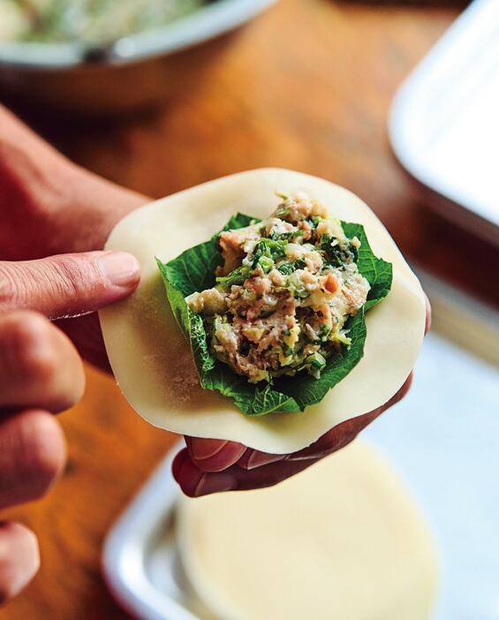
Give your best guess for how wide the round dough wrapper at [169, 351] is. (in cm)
9.1
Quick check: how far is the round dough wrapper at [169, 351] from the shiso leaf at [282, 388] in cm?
3.5
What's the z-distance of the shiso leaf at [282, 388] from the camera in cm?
30.0
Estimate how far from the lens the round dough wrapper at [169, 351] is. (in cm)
30.8
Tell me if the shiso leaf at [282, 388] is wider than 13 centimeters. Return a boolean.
false
